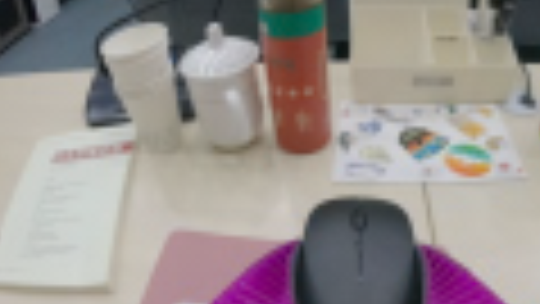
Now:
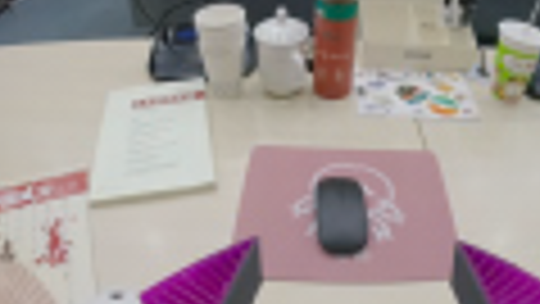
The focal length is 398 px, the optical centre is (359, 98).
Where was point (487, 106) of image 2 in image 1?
[535, 156]
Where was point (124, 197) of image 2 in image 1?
[17, 283]
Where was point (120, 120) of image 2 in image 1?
[36, 178]
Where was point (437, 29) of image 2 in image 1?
[461, 42]
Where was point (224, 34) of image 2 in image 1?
[136, 65]
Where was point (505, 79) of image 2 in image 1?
out of view
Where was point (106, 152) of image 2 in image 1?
[13, 219]
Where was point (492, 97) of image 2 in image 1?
out of view
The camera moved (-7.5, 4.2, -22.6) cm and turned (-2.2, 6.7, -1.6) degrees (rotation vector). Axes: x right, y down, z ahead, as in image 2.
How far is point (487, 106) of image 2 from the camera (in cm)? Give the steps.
Same point in image 1: (535, 156)
Lens distortion: too large to triangulate
Depth by eye ≈ 68.2 cm
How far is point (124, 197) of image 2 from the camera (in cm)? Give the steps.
Same point in image 1: (17, 283)
Lens distortion: too large to triangulate
Depth by eye ≈ 43.1 cm
